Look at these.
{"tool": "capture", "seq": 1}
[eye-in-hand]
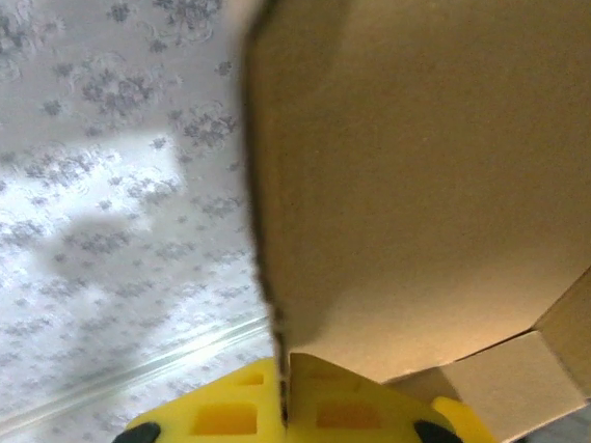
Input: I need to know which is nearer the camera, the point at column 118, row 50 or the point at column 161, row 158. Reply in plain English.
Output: The point at column 118, row 50.
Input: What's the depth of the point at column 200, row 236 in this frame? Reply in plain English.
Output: About 48.7 centimetres.
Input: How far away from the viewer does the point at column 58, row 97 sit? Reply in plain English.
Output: Maybe 27.9 centimetres.
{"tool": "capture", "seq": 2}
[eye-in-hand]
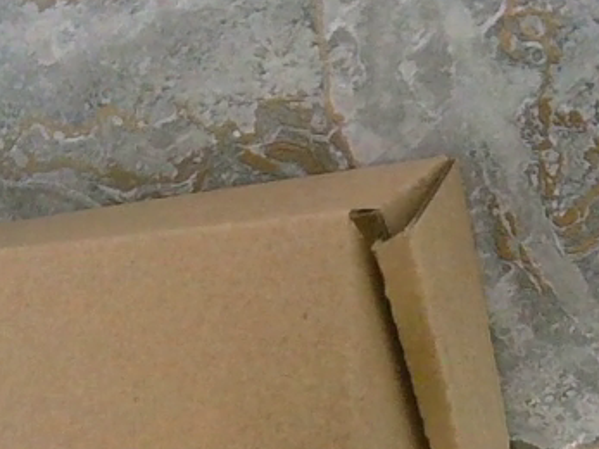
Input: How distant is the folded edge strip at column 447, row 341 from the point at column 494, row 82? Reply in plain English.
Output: That's roughly 4.8 centimetres.
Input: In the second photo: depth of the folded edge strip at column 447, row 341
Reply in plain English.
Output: The depth is 10.9 centimetres.
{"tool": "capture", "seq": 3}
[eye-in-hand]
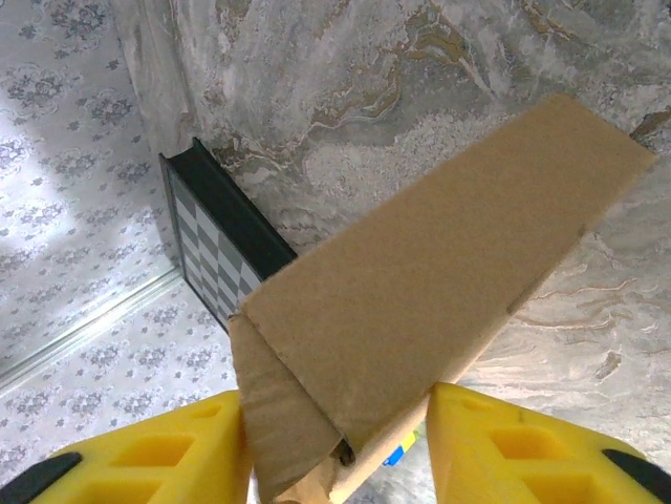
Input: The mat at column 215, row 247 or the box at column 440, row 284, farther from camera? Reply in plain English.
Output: It's the mat.
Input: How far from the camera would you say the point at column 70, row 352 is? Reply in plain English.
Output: The camera is 76.2 centimetres from the point at column 70, row 352.
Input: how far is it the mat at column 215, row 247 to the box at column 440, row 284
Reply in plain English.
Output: About 39.6 centimetres apart.
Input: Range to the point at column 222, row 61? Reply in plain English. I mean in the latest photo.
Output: Somewhere near 30.8 centimetres.
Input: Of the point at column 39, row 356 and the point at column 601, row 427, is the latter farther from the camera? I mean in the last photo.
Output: No
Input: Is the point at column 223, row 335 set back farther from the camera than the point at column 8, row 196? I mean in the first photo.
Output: Yes
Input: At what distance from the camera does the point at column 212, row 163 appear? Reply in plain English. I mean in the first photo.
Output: I'd estimate 39.7 centimetres.
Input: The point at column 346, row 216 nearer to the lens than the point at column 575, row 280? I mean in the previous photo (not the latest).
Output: Yes
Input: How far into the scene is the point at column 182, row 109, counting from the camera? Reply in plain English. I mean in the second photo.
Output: The point at column 182, row 109 sits about 15.5 centimetres away.
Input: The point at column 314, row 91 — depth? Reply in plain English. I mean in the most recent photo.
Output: I'd estimate 25.0 centimetres.
